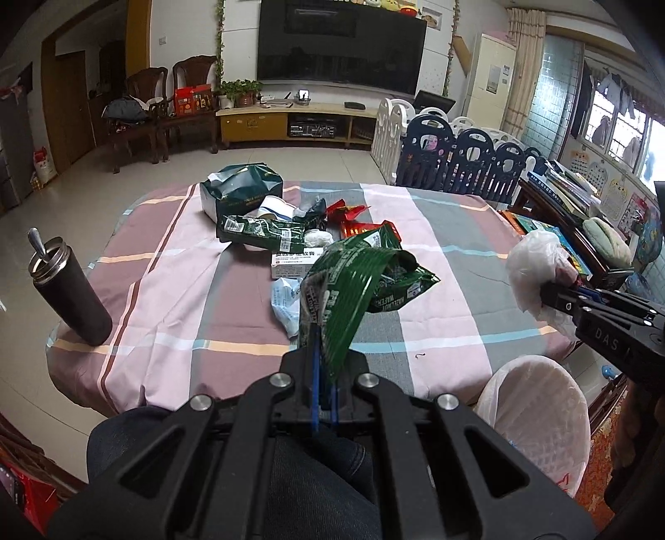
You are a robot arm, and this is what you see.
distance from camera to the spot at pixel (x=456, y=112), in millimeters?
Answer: 2356 millimeters
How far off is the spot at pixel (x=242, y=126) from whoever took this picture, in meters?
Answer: 2.005 meters
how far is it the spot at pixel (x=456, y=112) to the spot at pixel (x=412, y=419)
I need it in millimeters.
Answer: 3388 millimeters
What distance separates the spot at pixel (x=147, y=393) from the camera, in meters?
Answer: 0.220 meters
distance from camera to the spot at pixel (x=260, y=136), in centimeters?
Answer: 210.9 centimeters
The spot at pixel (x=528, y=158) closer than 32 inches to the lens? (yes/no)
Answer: No
